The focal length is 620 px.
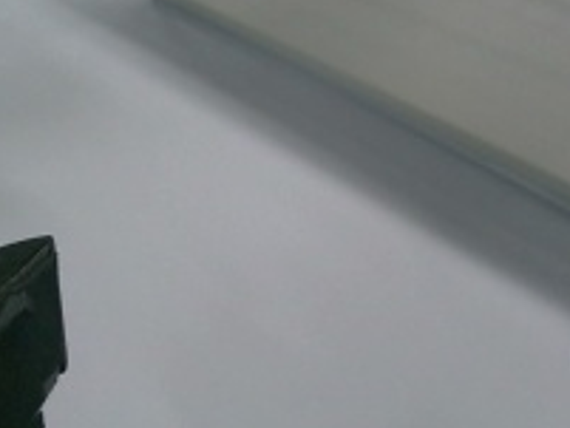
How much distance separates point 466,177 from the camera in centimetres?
28.1

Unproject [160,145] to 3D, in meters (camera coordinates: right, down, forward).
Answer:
(-0.062, -0.034, 0.306)

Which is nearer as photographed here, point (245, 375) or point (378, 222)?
point (245, 375)

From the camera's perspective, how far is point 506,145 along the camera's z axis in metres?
0.271

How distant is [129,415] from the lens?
0.697 feet

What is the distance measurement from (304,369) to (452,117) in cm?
13.8

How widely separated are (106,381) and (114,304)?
34 mm

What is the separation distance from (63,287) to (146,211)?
0.050 meters

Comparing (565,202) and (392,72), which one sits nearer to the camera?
(565,202)

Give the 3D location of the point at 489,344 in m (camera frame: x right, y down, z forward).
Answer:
(0.074, 0.047, 0.224)

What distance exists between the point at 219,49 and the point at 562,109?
0.611 feet

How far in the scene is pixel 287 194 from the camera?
0.280 metres

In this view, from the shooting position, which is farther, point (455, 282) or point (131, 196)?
point (131, 196)

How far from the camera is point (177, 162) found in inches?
11.70

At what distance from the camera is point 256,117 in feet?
1.038

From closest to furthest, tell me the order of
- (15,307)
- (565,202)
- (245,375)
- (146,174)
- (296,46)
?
(15,307)
(245,375)
(565,202)
(146,174)
(296,46)

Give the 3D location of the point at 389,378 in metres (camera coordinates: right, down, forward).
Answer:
(0.037, 0.058, 0.217)

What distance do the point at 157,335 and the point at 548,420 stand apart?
0.141 meters

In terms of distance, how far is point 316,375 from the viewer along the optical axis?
21.9 centimetres

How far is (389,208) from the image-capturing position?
270mm

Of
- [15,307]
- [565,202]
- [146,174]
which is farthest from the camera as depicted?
[146,174]

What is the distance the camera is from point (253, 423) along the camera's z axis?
0.208 m

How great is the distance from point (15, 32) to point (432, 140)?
26.8 centimetres
